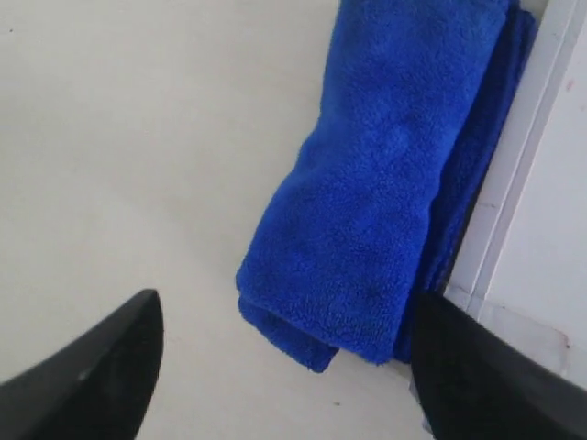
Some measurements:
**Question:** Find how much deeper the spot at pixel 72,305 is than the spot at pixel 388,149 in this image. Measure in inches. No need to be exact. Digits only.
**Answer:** 6

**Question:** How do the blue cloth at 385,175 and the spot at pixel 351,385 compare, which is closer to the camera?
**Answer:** blue cloth at 385,175

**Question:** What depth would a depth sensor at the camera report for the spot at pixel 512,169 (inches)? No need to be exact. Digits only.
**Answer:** 7

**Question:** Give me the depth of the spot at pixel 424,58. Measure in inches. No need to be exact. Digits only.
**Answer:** 6

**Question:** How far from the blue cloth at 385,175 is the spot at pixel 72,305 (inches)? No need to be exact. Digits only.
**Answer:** 10

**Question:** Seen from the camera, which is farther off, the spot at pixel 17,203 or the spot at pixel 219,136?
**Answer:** spot at pixel 17,203

